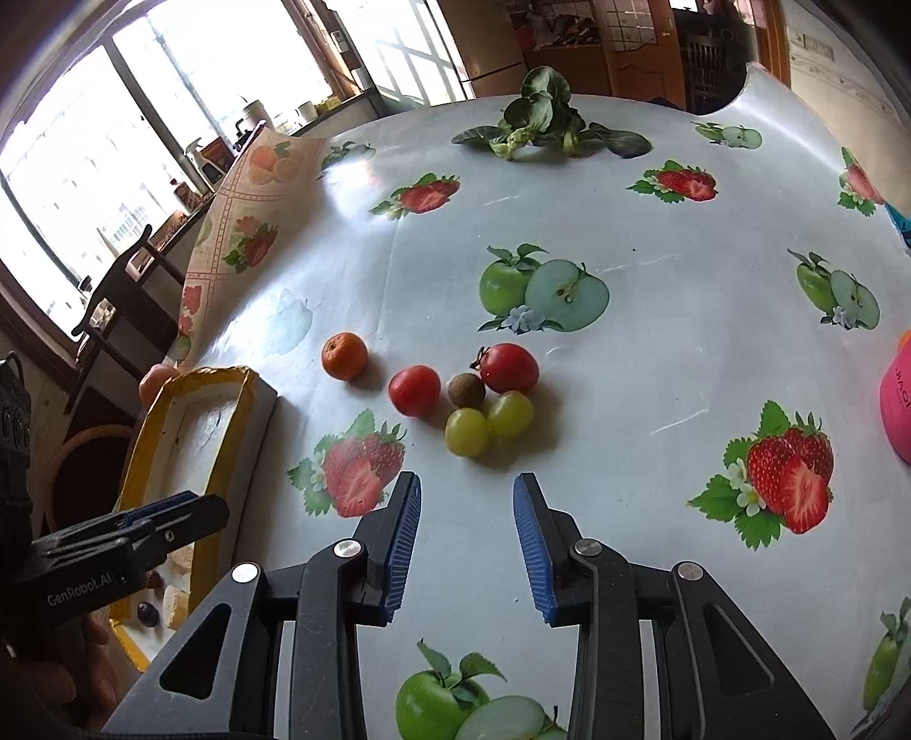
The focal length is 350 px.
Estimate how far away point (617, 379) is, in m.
0.186
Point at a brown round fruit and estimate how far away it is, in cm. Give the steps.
Location: (466, 391)
Endpoints: (447, 391), (485, 391)
Size in pixels = 485 - 447 = 38 px
Physical size ≈ 2.2 cm
Distance = focal length × physical size / size in pixels = 350 × 2.2 / 38 = 20.3 cm
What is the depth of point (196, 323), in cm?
38.0
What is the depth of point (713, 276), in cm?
19.1
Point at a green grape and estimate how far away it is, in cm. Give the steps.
Location: (511, 414)
Endpoints: (492, 433), (527, 398)
Size in pixels = √((527 - 492)² + (433 - 398)²) = 49 px
Physical size ≈ 2.5 cm
Distance = focal length × physical size / size in pixels = 350 × 2.5 / 49 = 17.9 cm
